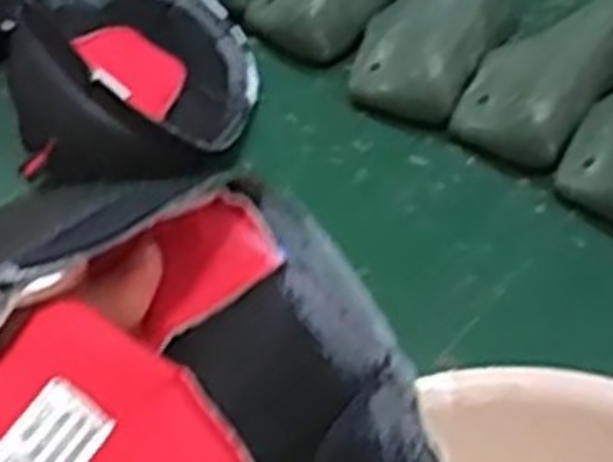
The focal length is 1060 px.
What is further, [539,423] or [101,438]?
[539,423]

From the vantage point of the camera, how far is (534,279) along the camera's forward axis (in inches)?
28.21

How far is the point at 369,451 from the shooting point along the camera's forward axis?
13.22 inches

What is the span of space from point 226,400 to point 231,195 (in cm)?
6.4

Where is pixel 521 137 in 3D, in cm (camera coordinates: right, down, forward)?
(15.4, -6.5, 76.9)

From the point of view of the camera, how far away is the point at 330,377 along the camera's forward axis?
1.095 ft

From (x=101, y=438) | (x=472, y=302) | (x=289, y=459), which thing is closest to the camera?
(x=101, y=438)

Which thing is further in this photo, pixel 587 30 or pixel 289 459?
pixel 587 30

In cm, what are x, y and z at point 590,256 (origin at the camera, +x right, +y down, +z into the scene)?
(19.5, 1.8, 73.0)

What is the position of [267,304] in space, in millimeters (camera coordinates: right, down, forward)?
(-12, 23, 333)

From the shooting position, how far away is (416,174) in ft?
2.59

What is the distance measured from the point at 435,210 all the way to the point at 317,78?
0.16 m

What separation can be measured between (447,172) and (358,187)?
6.8 centimetres

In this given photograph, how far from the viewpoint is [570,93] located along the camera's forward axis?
0.77 m

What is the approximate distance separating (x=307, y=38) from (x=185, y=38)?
0.337 ft

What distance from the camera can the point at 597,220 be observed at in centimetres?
75.1

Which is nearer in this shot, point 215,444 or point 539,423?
point 215,444

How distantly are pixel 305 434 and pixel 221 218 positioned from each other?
74 millimetres

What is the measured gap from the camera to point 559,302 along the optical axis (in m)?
0.70

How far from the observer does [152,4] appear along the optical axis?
2.845 feet

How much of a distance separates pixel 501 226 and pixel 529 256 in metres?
0.03

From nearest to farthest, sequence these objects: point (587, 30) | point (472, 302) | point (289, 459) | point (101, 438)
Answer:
point (101, 438) < point (289, 459) < point (472, 302) < point (587, 30)

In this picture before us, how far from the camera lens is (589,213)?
751 mm
